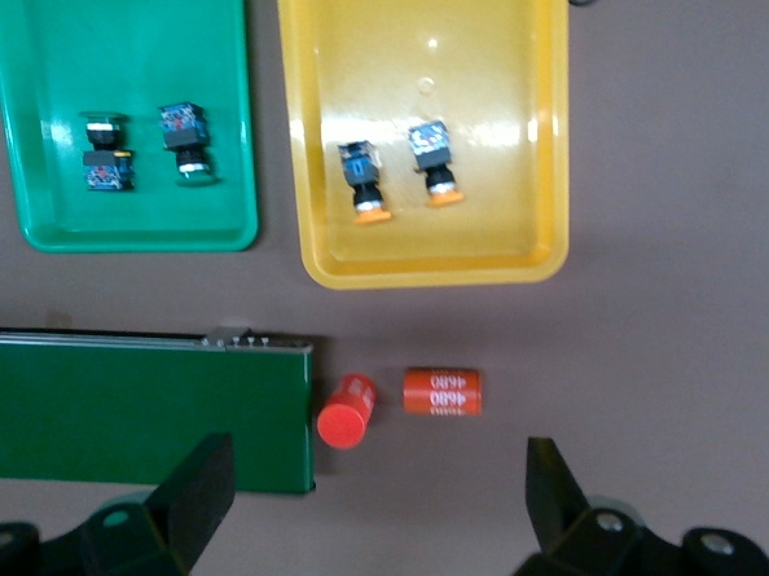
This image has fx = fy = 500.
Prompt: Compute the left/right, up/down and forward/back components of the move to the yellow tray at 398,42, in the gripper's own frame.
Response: Left 0.2in / up 9.5in / forward 13.9in

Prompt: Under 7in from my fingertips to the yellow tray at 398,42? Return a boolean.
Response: False

